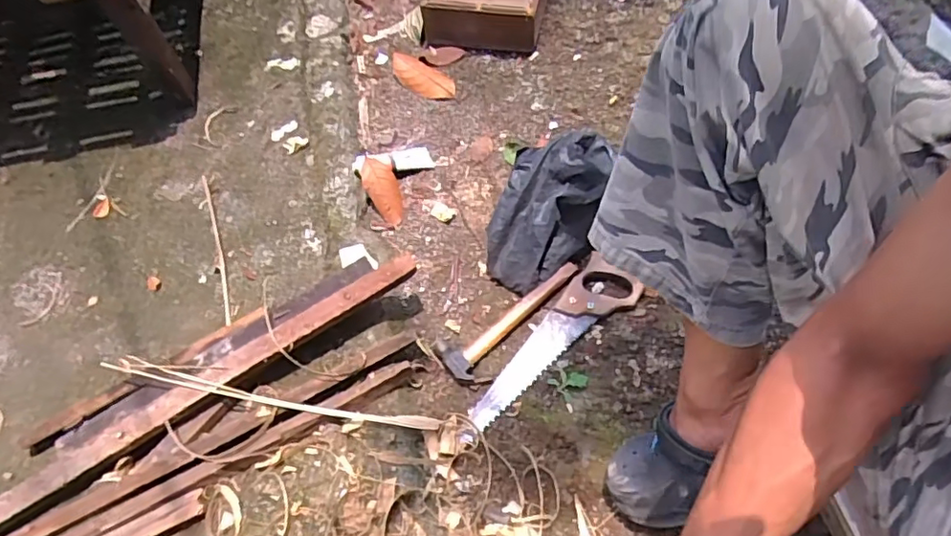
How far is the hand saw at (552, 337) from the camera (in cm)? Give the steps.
Edges: (614, 266), (470, 443)
Real size across the view ~ 32.8 cm
Apparent size = sqrt((614 - 470)**2 + (443 - 266)**2) = 228 px
Focal length ~ 580 px
Distance = focal length * real size / apparent size = 580 * 32.8 / 228 = 83.4 cm
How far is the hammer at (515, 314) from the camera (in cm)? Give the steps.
Edges: (439, 354), (578, 268)
Real size across the view ~ 24.7 cm
Apparent size = sqrt((578 - 439)**2 + (354 - 268)**2) = 163 px
Distance = focal length * real size / apparent size = 580 * 24.7 / 163 = 87.9 cm
